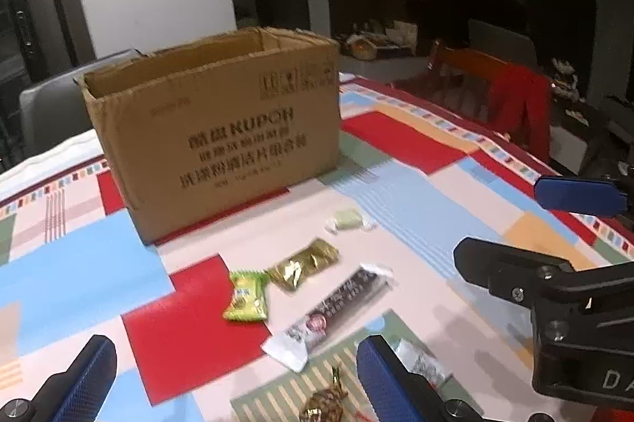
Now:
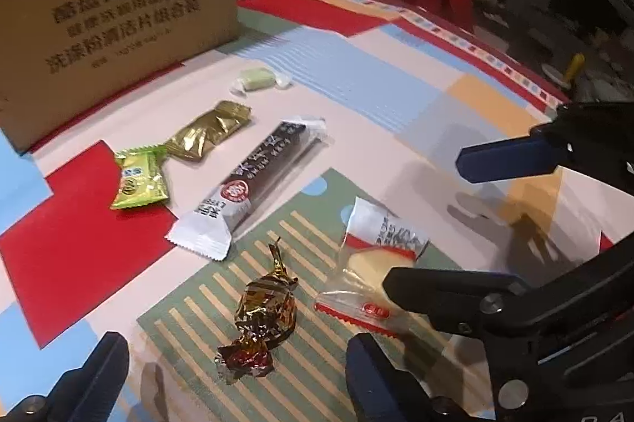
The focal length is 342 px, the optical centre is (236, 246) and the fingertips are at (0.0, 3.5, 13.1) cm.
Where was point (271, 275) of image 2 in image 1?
[329, 389]
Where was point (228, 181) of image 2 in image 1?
[312, 314]
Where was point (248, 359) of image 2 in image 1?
out of view
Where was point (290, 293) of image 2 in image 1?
[339, 403]
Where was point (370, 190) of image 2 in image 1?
[417, 332]
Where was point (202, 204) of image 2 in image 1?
[291, 329]
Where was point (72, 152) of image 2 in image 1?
[193, 258]
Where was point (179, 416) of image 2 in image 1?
out of view
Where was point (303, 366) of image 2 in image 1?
out of view
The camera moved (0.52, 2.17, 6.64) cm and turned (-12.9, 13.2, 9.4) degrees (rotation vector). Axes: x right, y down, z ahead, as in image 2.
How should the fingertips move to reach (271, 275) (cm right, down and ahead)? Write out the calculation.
Match in image 1: (329, 389)
Lens distortion: too large to triangulate
Depth by eye: about 13.8 cm
Right of the camera = (x - centre x) * depth / focal length = (271 - 236) * 13.8 / 342 = 1.4 cm
Down from the camera = (y - centre y) * depth / focal length = (275 - 246) * 13.8 / 342 = 1.2 cm
From the fingertips = (right, down, depth) - fingertips = (1.4, 1.2, 13.8) - (0.0, 3.5, 13.1) = (1.4, -2.3, 0.7) cm
Between the fingers? no
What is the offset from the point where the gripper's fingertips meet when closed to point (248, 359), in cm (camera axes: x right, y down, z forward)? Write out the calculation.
Match in image 1: out of view, so can't triangulate
Depth by eye: about 12.3 cm
Right of the camera: about 0.5 cm
Down from the camera: about 4.2 cm
From the fingertips = (right, down, depth) - fingertips = (0.5, 4.2, 12.3) - (0.0, 3.5, 13.1) = (0.5, 0.7, -0.8) cm
Between the fingers? yes
